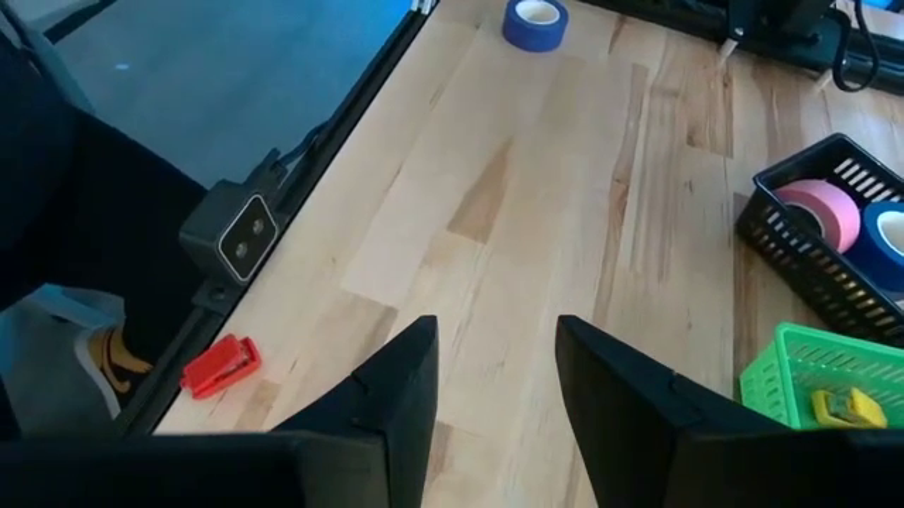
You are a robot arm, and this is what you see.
[request] Tapping the red stapler on its left edge sends it which way, away from the centre or toward the centre of the image?
[reply] toward the centre
[request] If one arm comes in from the left edge of the photo and another from the right, which arm is nearer to the black basket at (836, 289), right or left?
[reply] right
